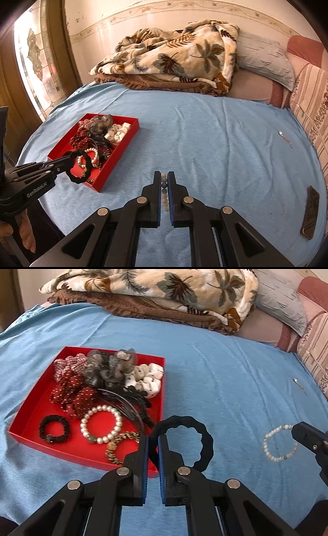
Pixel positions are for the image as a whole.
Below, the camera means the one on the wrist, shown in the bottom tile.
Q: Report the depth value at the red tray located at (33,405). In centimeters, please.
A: It's roughly 21.5 centimeters from the lens.
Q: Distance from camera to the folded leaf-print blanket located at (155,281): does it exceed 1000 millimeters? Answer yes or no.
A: no
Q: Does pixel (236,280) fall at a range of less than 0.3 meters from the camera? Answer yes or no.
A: no
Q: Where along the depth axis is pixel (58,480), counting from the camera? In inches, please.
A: 6.5 inches, roughly.
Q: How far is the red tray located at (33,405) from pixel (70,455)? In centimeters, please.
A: That's roughly 14.1 centimeters.
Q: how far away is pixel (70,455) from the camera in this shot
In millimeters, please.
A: That's 168 millimeters.
